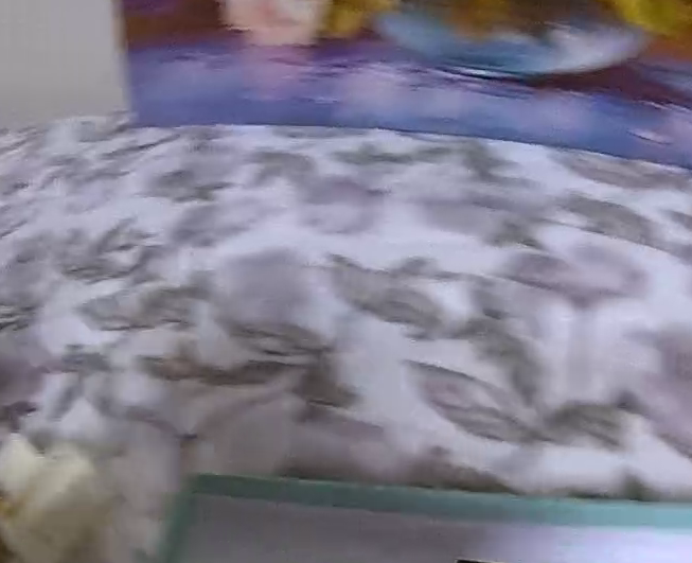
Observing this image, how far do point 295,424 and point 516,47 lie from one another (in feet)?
0.834

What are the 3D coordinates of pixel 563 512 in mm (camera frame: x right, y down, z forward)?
(69, 75, 194)

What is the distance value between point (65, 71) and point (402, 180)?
401 millimetres

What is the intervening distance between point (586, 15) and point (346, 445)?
27.2 cm

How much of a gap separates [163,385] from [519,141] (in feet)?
0.844

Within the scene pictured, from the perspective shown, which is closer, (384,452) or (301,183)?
(384,452)

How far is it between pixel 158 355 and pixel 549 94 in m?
0.267

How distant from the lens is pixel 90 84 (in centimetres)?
57.4

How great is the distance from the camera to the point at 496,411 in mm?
257

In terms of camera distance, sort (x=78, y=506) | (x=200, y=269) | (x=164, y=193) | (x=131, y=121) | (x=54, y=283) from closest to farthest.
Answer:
1. (x=78, y=506)
2. (x=200, y=269)
3. (x=54, y=283)
4. (x=164, y=193)
5. (x=131, y=121)

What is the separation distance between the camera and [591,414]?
24.6 centimetres

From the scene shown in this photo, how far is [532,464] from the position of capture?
23.6cm

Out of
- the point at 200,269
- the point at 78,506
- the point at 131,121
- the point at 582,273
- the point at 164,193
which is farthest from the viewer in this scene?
the point at 131,121

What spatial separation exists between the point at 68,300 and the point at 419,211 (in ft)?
0.709

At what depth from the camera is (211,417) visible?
0.285 metres

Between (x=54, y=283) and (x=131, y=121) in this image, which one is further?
(x=131, y=121)

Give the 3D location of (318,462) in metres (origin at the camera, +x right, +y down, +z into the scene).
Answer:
(-0.013, 0.071, 0.254)

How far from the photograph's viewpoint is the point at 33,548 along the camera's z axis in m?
0.227

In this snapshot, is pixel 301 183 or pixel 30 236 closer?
pixel 301 183

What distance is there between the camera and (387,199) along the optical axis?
377 millimetres

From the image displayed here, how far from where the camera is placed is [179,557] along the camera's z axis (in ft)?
0.721

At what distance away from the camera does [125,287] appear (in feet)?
1.204

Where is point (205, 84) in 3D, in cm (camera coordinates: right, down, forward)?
(-11.4, -15.1, 47.9)
